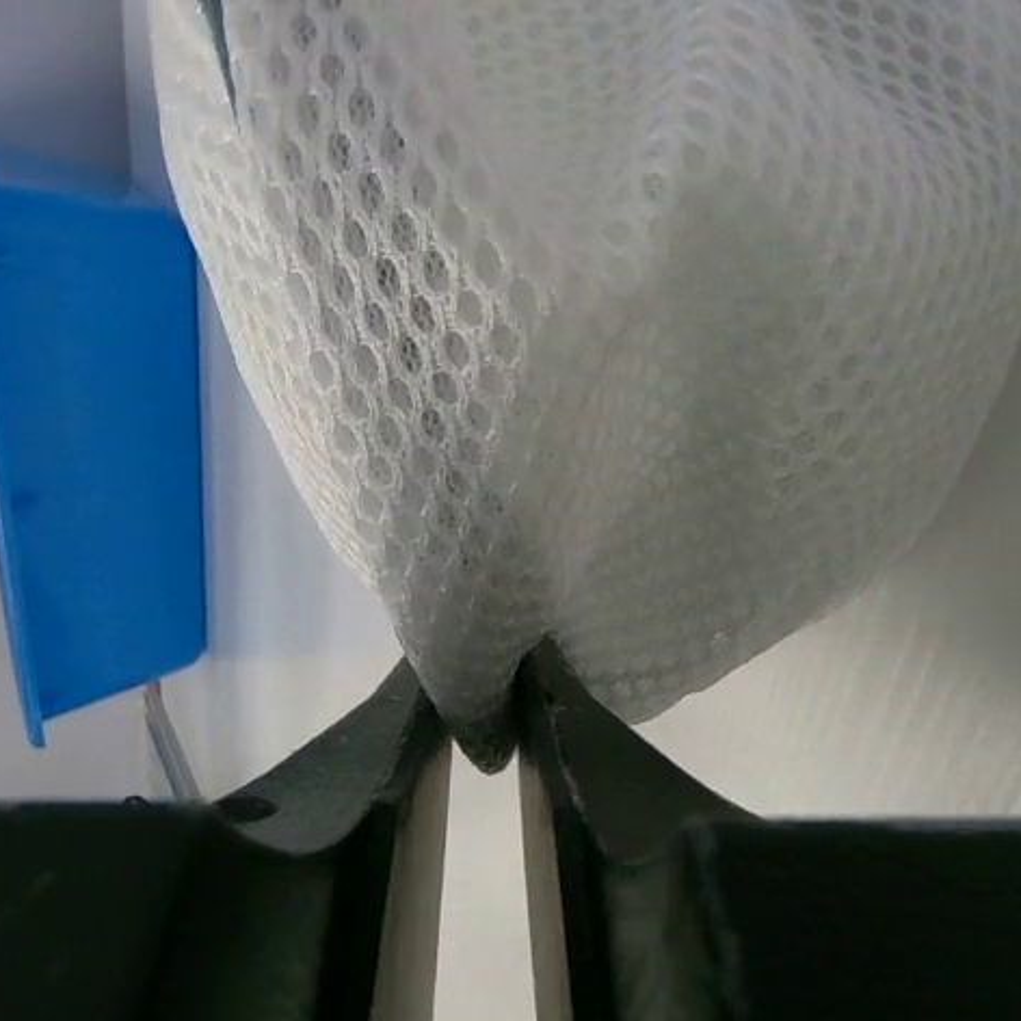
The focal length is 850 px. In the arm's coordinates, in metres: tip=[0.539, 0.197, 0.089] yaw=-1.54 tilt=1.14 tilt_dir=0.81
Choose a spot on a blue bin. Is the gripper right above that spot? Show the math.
Blue bin: pixel (70, 269)
Going straight down, the gripper lands at: (731, 594)
Offset right in the image ≈ -0.430 m
Offset up in the image ≈ 0.106 m
Image right, in the arm's axes = (cos(yaw), sin(yaw)) = (cos(-1.54), sin(-1.54)) = (0.031, -1.000)
Image up, in the arm's axes = (-sin(yaw), cos(yaw)) = (1.000, 0.031)
Move = offset right · image right + offset up · image up = -0.430 · (0.031, -1.000) + 0.106 · (1.000, 0.031) = (0.093, 0.433) m
New position = tip + move = (0.539, 0.197) + (0.093, 0.433) = (0.632, 0.630) m
Distance to move = √(0.093² + 0.433²) = 0.443 m
Lined up (within 0.02 m)? 0.443 ≥ 0.02, so no
